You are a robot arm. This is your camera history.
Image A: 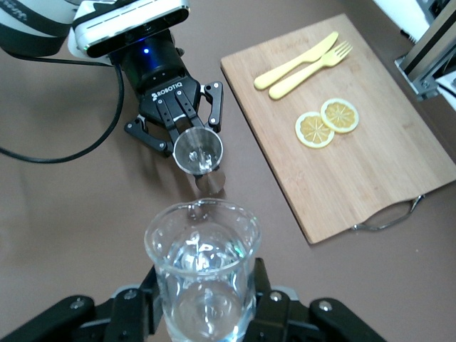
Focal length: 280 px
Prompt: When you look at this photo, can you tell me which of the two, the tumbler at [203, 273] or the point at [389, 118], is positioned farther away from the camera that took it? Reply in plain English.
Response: Of the tumbler at [203, 273] and the point at [389, 118], the more distant from the viewpoint is the point at [389, 118].

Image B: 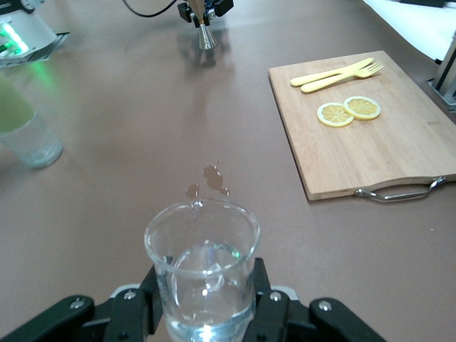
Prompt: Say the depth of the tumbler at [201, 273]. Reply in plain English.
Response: In this image, the depth of the tumbler at [201, 273] is roughly 11.0 centimetres.

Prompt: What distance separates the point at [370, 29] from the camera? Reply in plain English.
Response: The distance from the camera to the point at [370, 29] is 65.6 centimetres.

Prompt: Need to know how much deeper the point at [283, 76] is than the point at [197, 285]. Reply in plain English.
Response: The depth gap between the point at [197, 285] and the farther point at [283, 76] is 43.1 centimetres.

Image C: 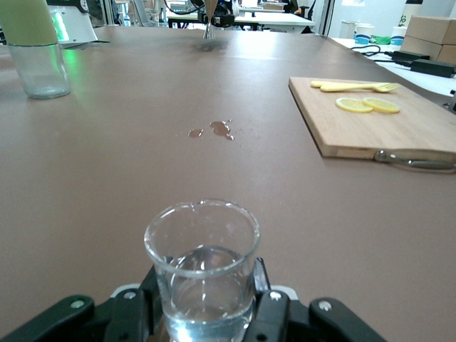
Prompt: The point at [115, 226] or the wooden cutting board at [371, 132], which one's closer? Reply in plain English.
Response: The wooden cutting board at [371, 132] and the point at [115, 226] differ in depth, and the closer of them is the point at [115, 226].

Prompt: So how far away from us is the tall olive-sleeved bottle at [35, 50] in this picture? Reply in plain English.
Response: The distance from the camera to the tall olive-sleeved bottle at [35, 50] is 43.0 centimetres.

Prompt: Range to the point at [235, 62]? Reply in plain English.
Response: The point at [235, 62] sits 78.4 centimetres from the camera.

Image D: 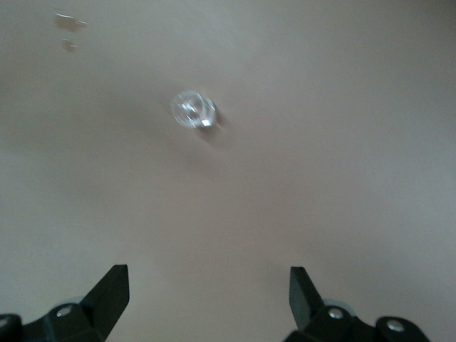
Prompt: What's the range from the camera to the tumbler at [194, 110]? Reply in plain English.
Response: Along the camera's viewing axis, the tumbler at [194, 110] is 44.0 centimetres out.

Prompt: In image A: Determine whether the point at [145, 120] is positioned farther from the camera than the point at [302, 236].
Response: no

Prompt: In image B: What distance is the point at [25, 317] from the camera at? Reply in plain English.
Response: In camera coordinates, the point at [25, 317] has a depth of 32.4 centimetres.

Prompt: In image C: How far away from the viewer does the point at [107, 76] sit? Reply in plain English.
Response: In camera coordinates, the point at [107, 76] has a depth of 60.9 centimetres.

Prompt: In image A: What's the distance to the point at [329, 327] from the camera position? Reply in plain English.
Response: The point at [329, 327] appears at a camera distance of 9.6 centimetres.

